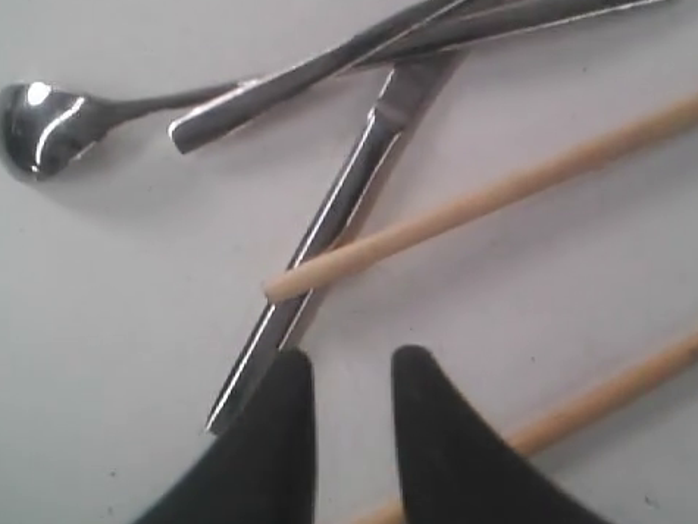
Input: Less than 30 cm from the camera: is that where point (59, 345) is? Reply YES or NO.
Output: YES
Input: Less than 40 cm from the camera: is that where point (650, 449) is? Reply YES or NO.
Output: YES
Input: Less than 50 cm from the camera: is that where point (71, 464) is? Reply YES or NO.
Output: YES
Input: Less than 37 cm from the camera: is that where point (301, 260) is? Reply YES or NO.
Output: YES
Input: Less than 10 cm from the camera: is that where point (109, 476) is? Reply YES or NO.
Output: NO
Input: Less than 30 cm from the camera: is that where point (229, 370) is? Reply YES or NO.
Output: YES
